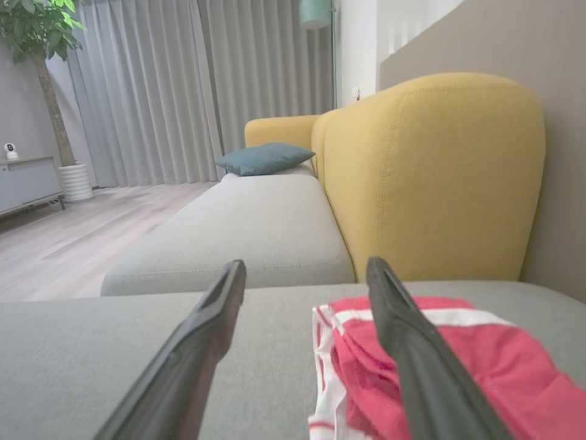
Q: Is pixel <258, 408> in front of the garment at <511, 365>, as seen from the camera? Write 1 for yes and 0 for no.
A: 0
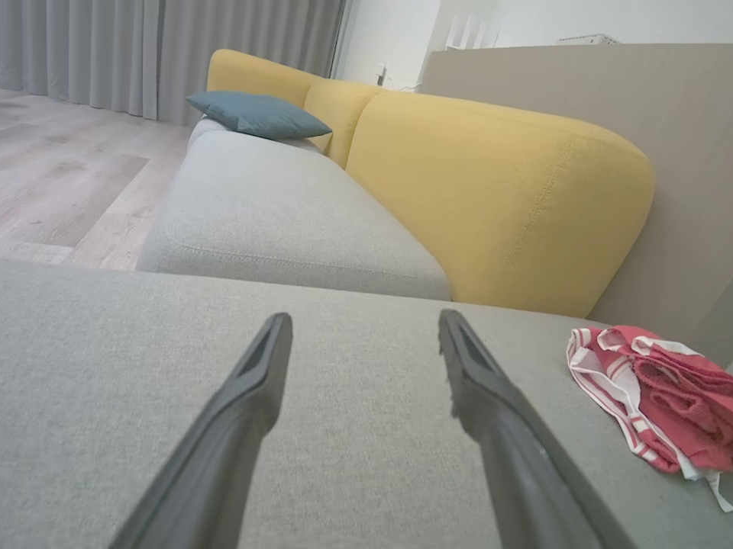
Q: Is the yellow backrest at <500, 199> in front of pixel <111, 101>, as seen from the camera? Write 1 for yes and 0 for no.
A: 1
